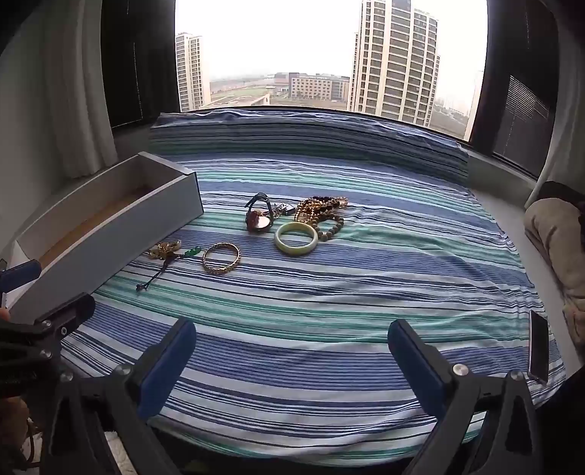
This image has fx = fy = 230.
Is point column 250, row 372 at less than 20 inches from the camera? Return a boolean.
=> true
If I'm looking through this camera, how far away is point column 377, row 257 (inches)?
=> 15.3 inches
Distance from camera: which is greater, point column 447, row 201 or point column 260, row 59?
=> point column 260, row 59
